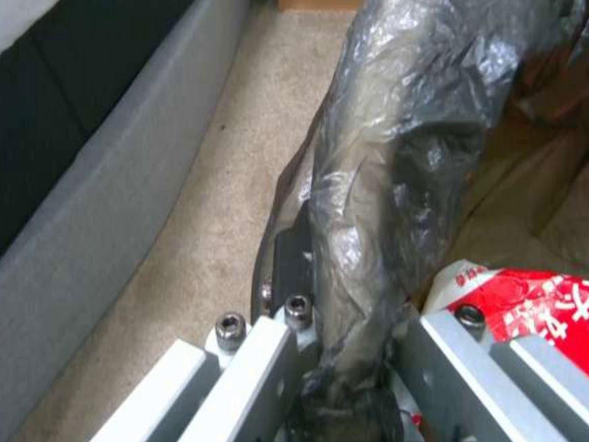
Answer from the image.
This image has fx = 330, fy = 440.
**Compute the depth of the spot at (1, 141) in camera coordinates.
Options: 13.2 inches | 27.1 inches | 55.7 inches**
13.2 inches

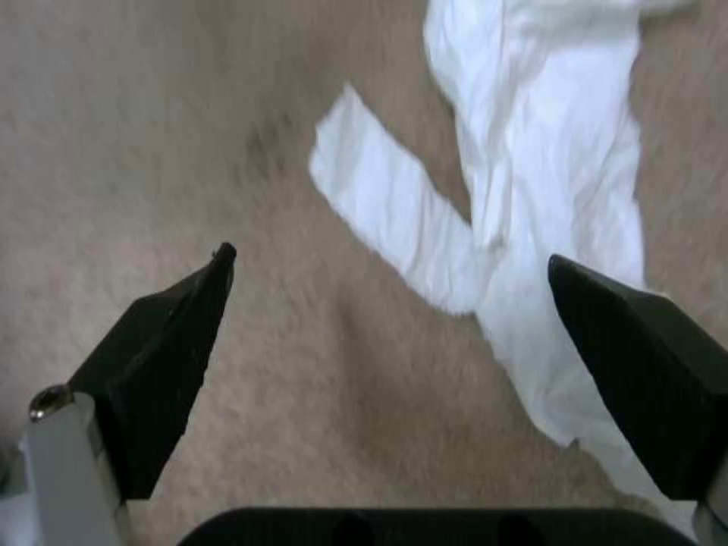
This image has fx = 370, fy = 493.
**Compute the depth of the spot at (672, 485) in camera coordinates.
Options: 3.0 inches | 5.5 inches | 18.4 inches | 10.1 inches**
3.0 inches

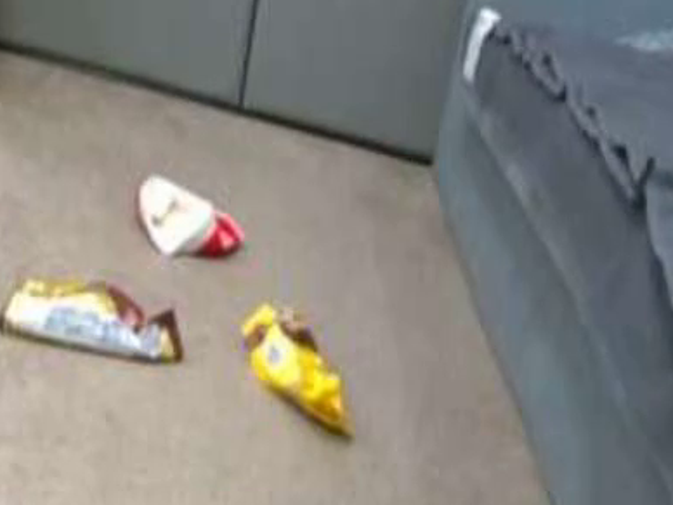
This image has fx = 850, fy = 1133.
**Compute the depth of the spot at (236, 104) in camera coordinates.
Options: 140.7 inches | 65.6 inches**
65.6 inches

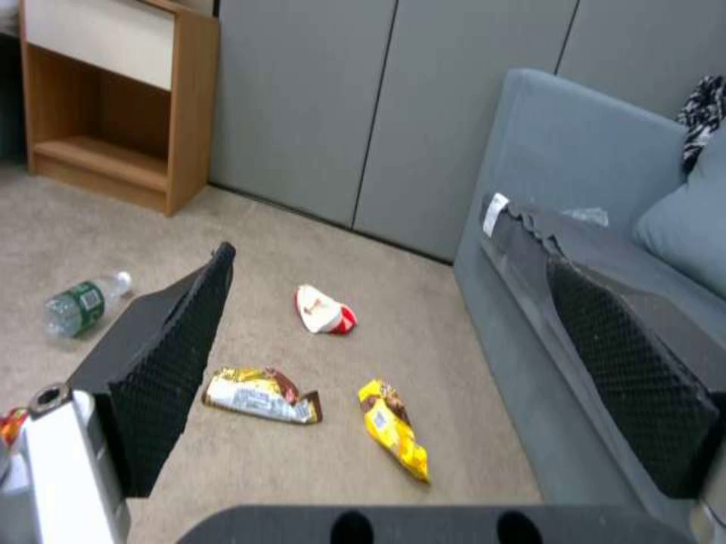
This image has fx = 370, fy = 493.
**Compute the depth of the spot at (39, 150) in camera coordinates.
Options: 175.1 inches | 39.0 inches | 106.2 inches | 64.4 inches**
39.0 inches

